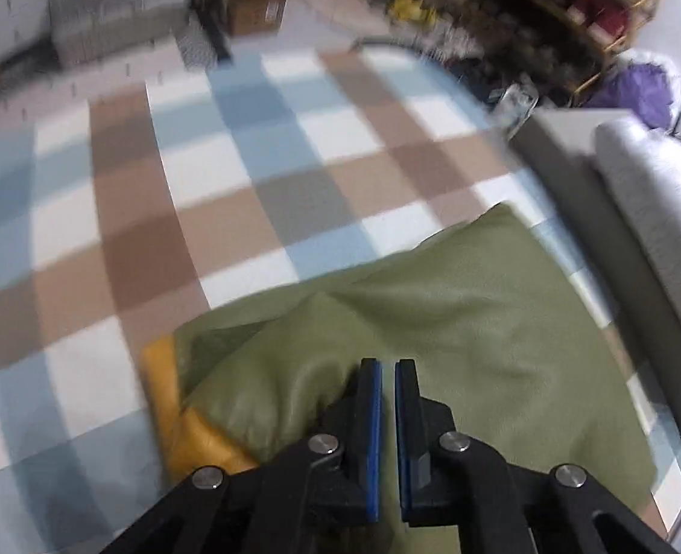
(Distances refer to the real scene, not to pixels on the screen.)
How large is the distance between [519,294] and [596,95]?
103.9cm

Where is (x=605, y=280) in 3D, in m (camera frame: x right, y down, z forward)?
(0.272, 0.005, 0.317)

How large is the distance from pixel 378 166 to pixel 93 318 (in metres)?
0.251

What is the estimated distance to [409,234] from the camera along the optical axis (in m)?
0.282

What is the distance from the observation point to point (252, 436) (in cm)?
12.9

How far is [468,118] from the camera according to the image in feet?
1.216

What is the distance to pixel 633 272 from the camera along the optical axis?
28.9 centimetres

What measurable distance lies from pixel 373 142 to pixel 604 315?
27.8 cm

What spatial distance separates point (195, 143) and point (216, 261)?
0.114m

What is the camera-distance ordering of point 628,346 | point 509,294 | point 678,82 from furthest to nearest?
point 678,82
point 628,346
point 509,294

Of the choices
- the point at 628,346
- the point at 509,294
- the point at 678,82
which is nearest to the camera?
the point at 509,294

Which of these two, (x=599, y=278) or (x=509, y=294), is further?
(x=599, y=278)

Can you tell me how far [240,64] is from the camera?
0.337 m

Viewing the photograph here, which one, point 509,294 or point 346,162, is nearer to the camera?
point 509,294

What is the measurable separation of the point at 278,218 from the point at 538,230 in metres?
0.239

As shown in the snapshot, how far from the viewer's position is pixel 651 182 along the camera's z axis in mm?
248

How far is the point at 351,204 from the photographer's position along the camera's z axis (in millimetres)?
285

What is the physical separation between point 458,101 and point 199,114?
11.06 inches

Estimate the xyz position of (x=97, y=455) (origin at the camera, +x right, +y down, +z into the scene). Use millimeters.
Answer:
(-153, 108, 175)

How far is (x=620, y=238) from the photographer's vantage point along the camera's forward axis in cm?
29.4

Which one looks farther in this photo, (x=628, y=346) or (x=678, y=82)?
(x=678, y=82)

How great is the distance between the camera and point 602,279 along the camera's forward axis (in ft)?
1.039

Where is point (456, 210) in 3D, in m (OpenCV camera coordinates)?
(0.098, -0.056, 0.304)
